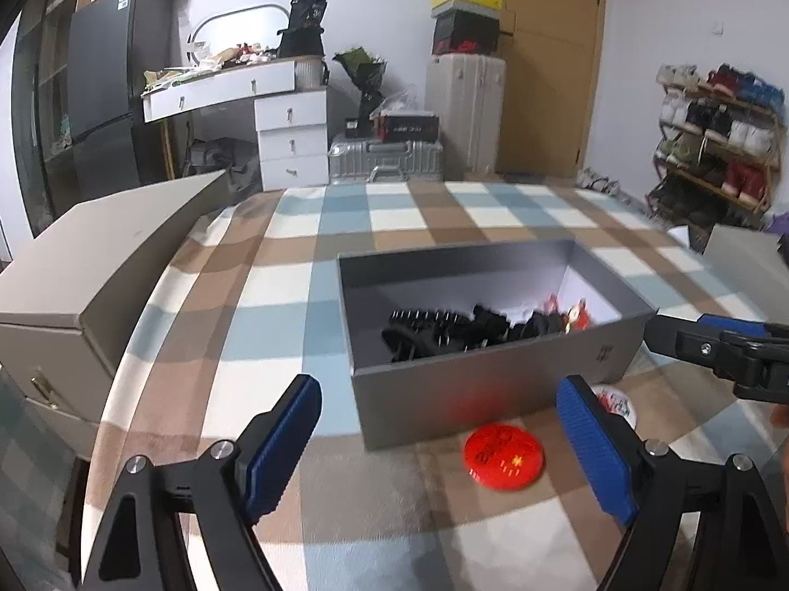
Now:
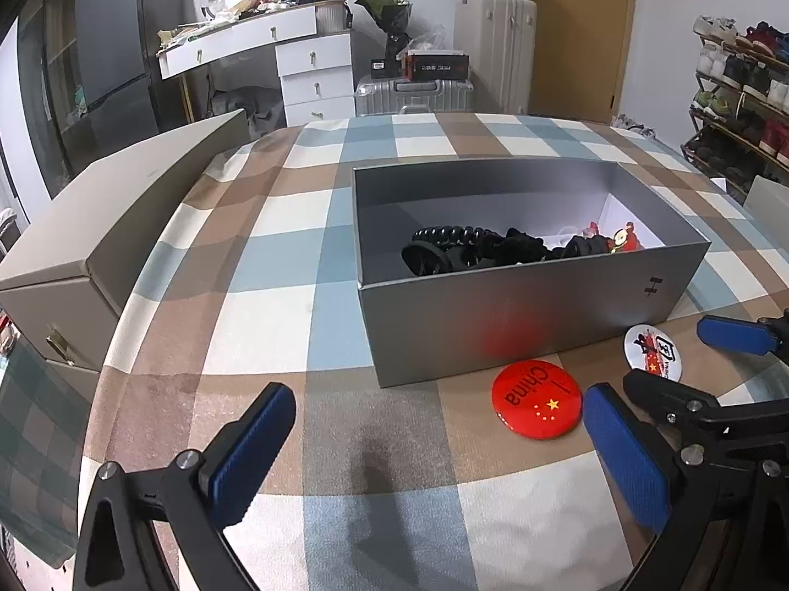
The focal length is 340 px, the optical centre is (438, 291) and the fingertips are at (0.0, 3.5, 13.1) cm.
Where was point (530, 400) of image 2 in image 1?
[497, 458]
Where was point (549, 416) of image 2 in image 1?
[515, 471]
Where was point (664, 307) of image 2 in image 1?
[618, 368]
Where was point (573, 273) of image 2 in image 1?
[531, 353]
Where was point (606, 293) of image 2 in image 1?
[561, 365]
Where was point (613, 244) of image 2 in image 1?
[567, 320]
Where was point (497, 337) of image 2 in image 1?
[466, 407]
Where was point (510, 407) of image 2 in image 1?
[480, 465]
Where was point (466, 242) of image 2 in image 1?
[437, 325]
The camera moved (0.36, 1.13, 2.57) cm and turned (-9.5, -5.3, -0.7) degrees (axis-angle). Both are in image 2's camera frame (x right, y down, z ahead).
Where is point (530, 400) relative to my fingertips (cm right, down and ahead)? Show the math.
Match in image 1: (497, 458)
Lens distortion: too large to triangulate
Depth: about 14.2 cm
Right of the camera: about 4.1 cm
Down from the camera: about 4.9 cm
Offset = (right, down, depth) - fingertips = (4.1, 4.9, 14.2) - (0.0, 3.5, 13.1) = (4.1, 1.4, 1.1) cm
Between the fingers? maybe
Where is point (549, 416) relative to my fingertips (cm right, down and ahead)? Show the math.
Match in image 1: (515, 471)
Lens distortion: too large to triangulate
Depth: about 13.6 cm
Right of the camera: about 4.9 cm
Down from the camera: about 5.5 cm
Offset = (right, down, depth) - fingertips = (4.9, 5.5, 13.6) - (0.0, 3.5, 13.1) = (4.9, 2.0, 0.5) cm
Between the fingers? no
